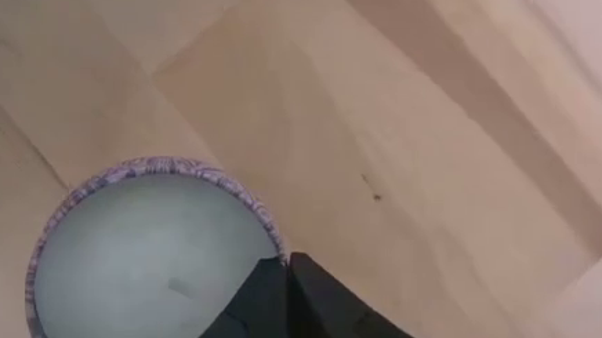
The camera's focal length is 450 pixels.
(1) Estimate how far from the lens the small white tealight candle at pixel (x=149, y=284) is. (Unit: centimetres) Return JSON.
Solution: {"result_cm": 10.9}
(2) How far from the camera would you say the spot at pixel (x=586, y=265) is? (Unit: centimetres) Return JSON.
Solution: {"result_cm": 16.9}
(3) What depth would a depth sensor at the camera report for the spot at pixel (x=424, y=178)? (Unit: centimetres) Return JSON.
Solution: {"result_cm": 16.4}
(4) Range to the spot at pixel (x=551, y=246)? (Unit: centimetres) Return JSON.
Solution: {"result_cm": 16.8}
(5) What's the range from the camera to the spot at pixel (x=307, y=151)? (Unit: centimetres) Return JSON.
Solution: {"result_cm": 15.9}
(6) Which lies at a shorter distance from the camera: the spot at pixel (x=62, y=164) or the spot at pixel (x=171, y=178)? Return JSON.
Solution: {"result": "spot at pixel (x=171, y=178)"}
